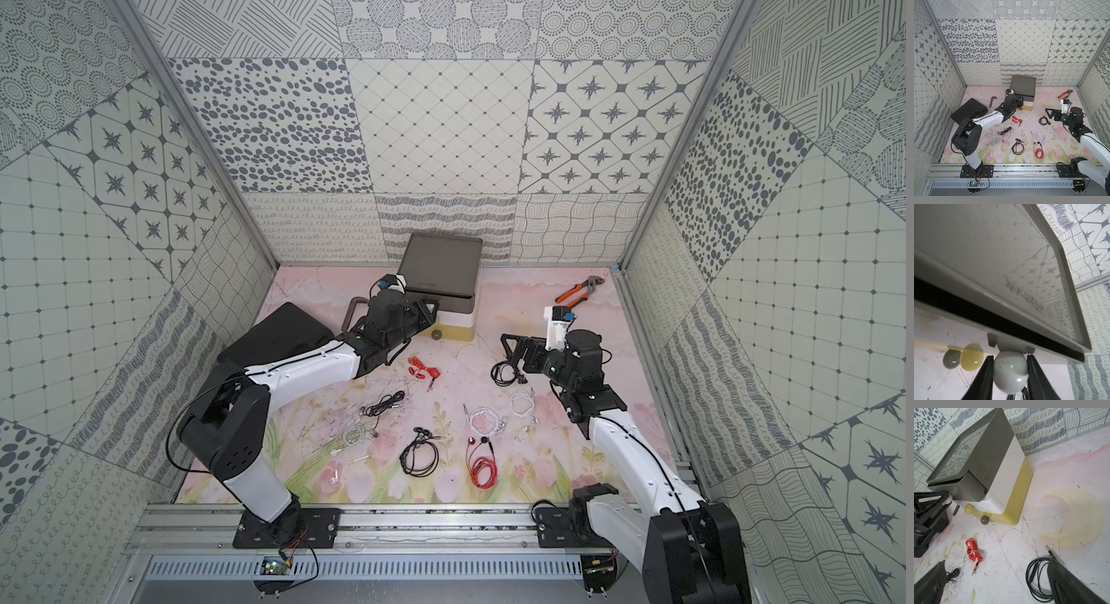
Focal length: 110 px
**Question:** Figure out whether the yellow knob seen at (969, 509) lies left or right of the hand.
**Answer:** The answer is left.

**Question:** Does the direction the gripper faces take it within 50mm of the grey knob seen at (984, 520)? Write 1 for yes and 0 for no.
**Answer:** 0

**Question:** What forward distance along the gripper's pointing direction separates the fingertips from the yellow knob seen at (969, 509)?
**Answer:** That'd be 210mm.

